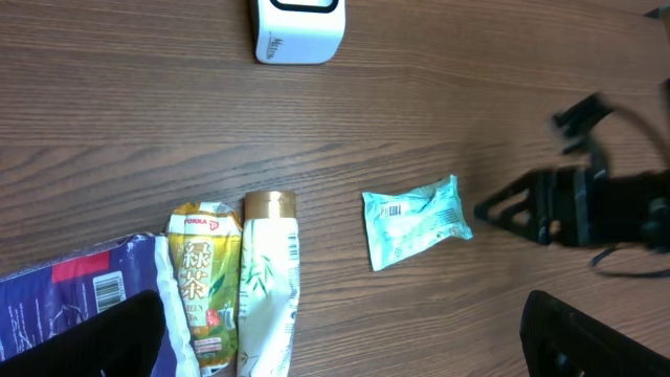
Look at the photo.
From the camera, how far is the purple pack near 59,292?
The camera is 0.215 metres from the purple pack near 59,292.

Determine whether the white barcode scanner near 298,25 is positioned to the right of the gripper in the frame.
No

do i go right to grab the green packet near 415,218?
Yes

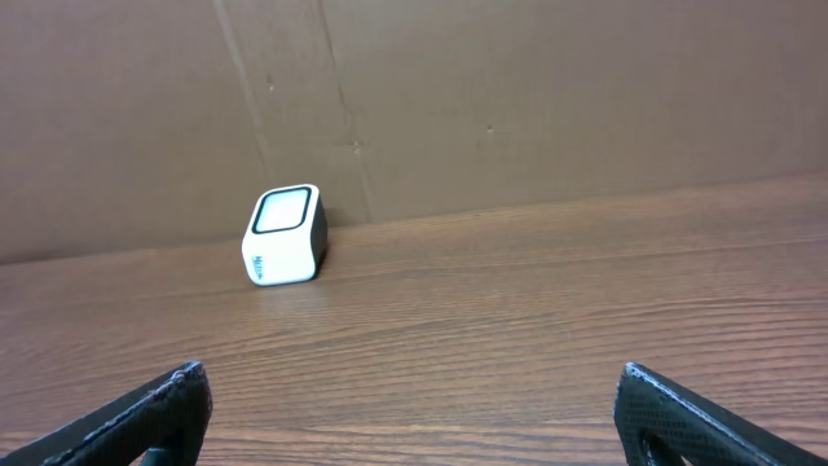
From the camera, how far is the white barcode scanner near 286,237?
The camera is 0.512 metres from the white barcode scanner near 286,237.

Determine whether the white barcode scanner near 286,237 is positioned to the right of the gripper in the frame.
No

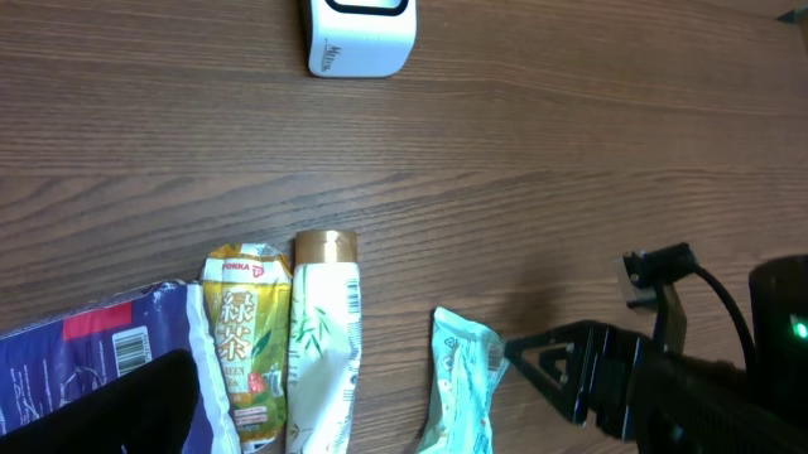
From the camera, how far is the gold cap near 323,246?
The camera is 0.305 metres from the gold cap near 323,246.

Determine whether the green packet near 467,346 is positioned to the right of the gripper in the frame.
Yes

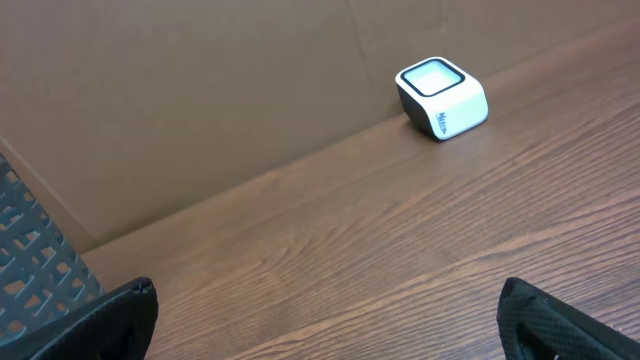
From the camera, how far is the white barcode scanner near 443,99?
The camera is 0.459 metres from the white barcode scanner near 443,99.

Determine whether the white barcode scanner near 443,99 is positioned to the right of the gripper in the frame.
Yes

